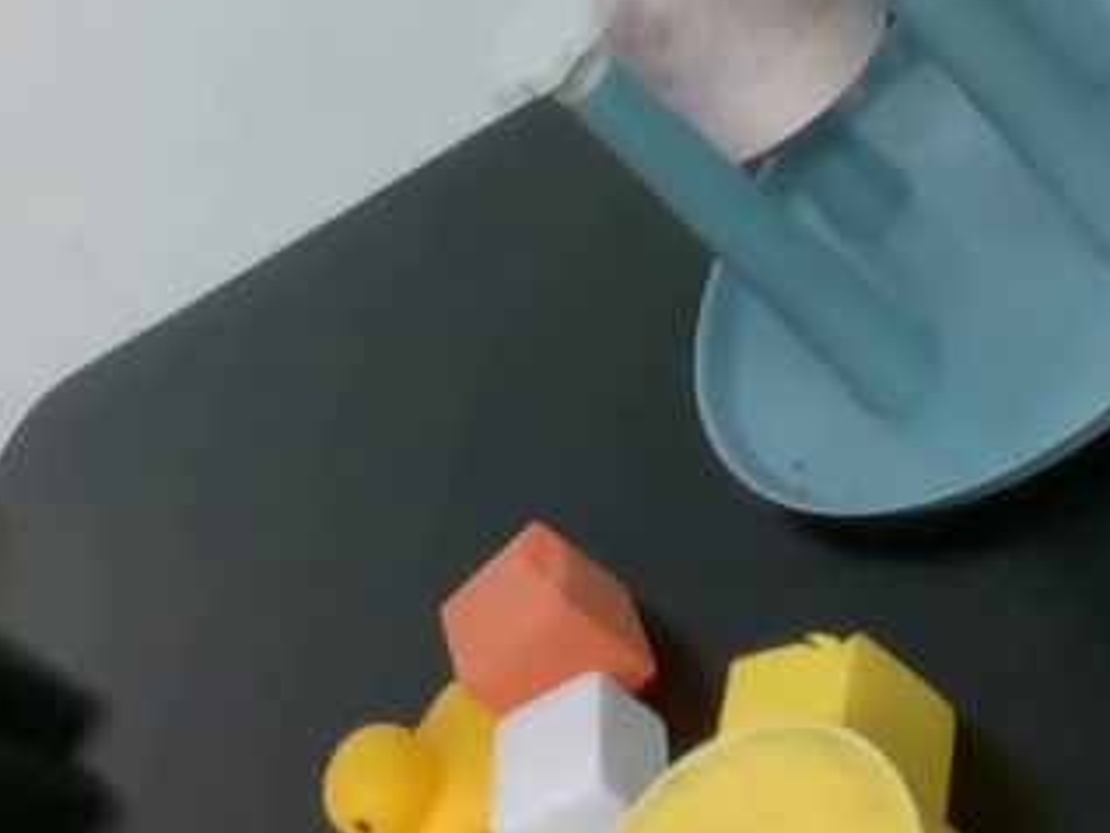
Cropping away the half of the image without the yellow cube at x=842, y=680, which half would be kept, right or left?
right
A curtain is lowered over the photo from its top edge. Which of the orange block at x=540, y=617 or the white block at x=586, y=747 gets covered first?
the orange block
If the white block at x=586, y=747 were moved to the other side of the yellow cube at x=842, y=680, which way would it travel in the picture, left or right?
right
